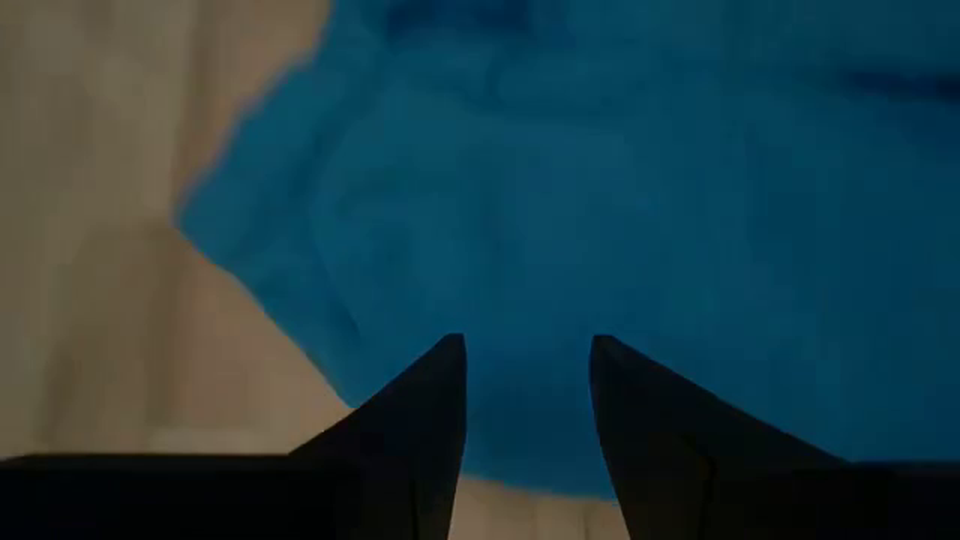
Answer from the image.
Query: My fingers vs the blue cloth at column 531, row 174: how far apart, left to right in centimetres?
Result: Looks like 0.7 cm right.
Query: how much further does the gripper need to advance to be level with the blue cloth
Report lengths in centimetres.
Result: About 6.5 cm along the axis.
Query: From the gripper's perspective, how far above or below its aim is the blue cloth in centimetres?
Result: Should be 3.0 cm up.
